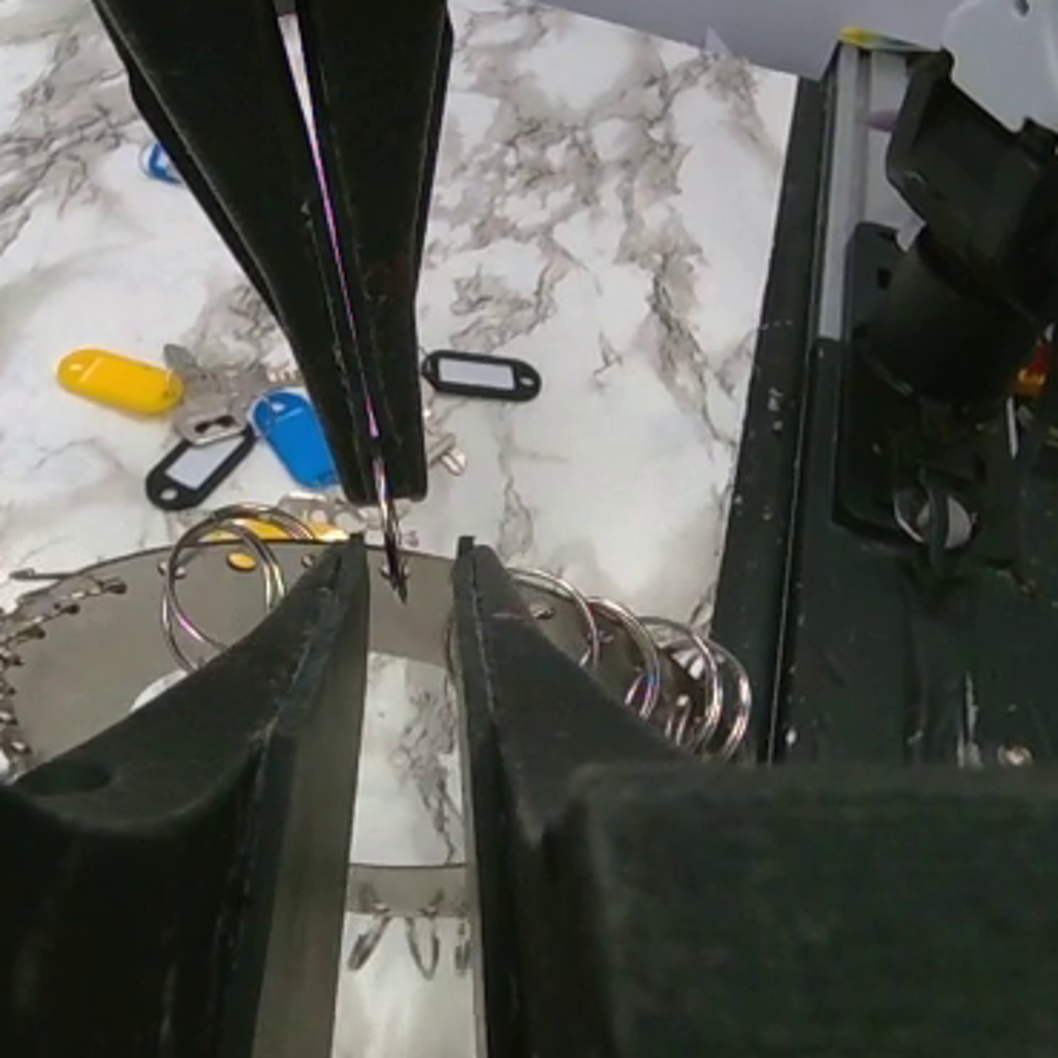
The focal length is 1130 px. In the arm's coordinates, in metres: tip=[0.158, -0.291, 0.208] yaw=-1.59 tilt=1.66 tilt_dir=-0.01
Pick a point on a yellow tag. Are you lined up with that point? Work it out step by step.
Yellow tag: pixel (121, 382)
Going straight down, the gripper lands at: (334, 1030)
Error right in the image ~ -0.094 m
Error up in the image ~ 0.213 m
Image right, in the arm's axes = (cos(yaw), sin(yaw)) = (cos(-1.59), sin(-1.59)) = (-0.019, -1.000)
Image up, in the arm's axes = (-sin(yaw), cos(yaw)) = (1.000, -0.019)
Move = error right * image right + error up * image up = -0.094 * (-0.019, -1.000) + 0.213 * (1.000, -0.019) = (0.215, 0.090) m
New position = tip + move = (0.158, -0.291) + (0.215, 0.090) = (0.373, -0.201) m
Length of the move = sqrt(0.215**2 + 0.090**2) = 0.233 m
Lined up (within 0.02 m)? 0.233 >= 0.02, so no
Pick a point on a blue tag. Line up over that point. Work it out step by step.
Blue tag: pixel (288, 425)
Going straight down, the gripper lands at: (334, 1030)
Error right in the image ~ -0.032 m
Error up in the image ~ 0.200 m
Image right, in the arm's axes = (cos(yaw), sin(yaw)) = (cos(-1.59), sin(-1.59)) = (-0.019, -1.000)
Image up, in the arm's axes = (-sin(yaw), cos(yaw)) = (1.000, -0.019)
Move = error right * image right + error up * image up = -0.032 * (-0.019, -1.000) + 0.200 * (1.000, -0.019) = (0.201, 0.028) m
New position = tip + move = (0.158, -0.291) + (0.201, 0.028) = (0.359, -0.263) m
Length of the move = sqrt(0.201**2 + 0.028**2) = 0.203 m
Lined up to begin with (within 0.02 m)? 0.203 >= 0.02, so no
